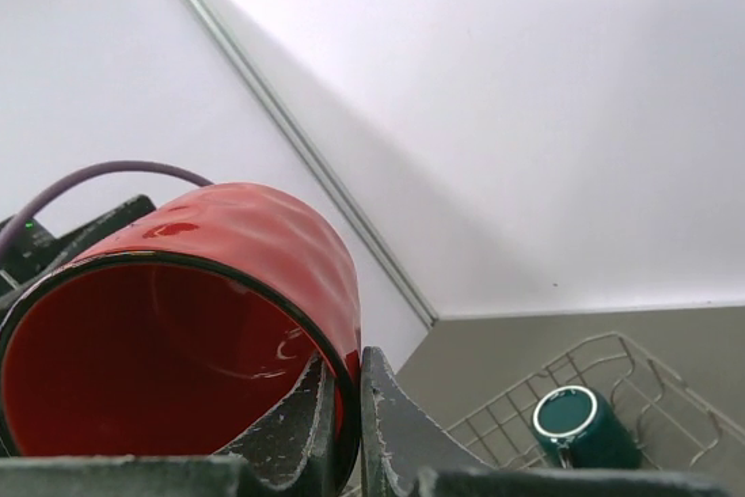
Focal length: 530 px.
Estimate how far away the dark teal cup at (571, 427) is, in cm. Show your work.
Physical size: about 9.1 cm
Edges: (532, 427), (623, 427)
Size in the image = 623 - 532 = 91 px
Distance = focal length * physical size / size in the image = 530 * 9.1 / 91 = 53.0 cm
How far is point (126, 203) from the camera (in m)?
0.27
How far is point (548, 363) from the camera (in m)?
0.79
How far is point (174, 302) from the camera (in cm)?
18.6
